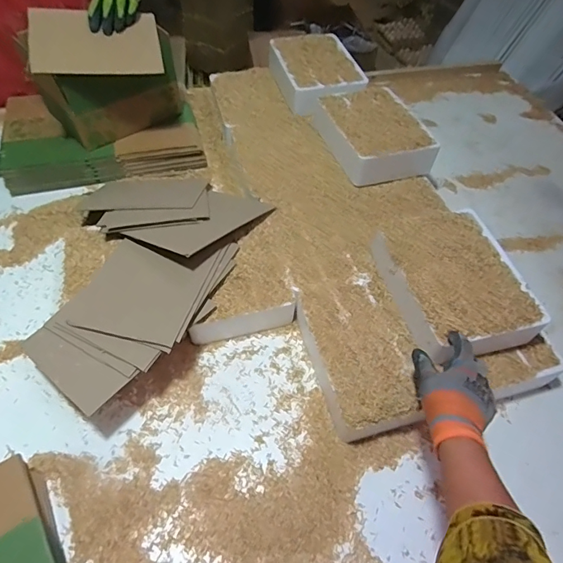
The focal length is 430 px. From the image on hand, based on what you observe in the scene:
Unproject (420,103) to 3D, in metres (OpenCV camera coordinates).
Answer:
(0.395, -0.506, 1.206)

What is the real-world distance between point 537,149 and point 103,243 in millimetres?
1097

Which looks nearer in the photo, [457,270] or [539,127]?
[457,270]

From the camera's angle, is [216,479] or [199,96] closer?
[216,479]

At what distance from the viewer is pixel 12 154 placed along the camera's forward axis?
3.017ft

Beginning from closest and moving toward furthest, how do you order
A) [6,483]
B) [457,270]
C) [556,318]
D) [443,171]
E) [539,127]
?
1. [6,483]
2. [457,270]
3. [556,318]
4. [443,171]
5. [539,127]

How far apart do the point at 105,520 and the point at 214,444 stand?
0.17 metres

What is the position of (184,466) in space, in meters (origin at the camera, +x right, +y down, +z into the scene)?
(-0.141, 0.270, 0.620)

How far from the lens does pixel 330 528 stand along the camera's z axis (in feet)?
1.90

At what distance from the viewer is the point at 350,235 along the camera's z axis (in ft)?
2.64

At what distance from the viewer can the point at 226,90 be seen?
107.4cm

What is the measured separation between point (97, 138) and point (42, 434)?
635 mm

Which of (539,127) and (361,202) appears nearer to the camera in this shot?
(361,202)

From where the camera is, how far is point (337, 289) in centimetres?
73.4

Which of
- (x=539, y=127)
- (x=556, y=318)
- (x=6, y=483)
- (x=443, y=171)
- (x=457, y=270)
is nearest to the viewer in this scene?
(x=6, y=483)

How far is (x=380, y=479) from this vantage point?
2.053 feet

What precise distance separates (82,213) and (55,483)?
0.53 metres

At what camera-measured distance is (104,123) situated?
915 millimetres

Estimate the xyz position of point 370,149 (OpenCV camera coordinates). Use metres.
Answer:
(0.177, -0.263, 0.851)

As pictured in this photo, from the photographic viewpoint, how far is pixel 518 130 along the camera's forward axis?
1172mm

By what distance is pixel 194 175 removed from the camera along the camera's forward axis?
39.00 inches

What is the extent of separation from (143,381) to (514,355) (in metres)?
0.60

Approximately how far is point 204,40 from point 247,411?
2.27m
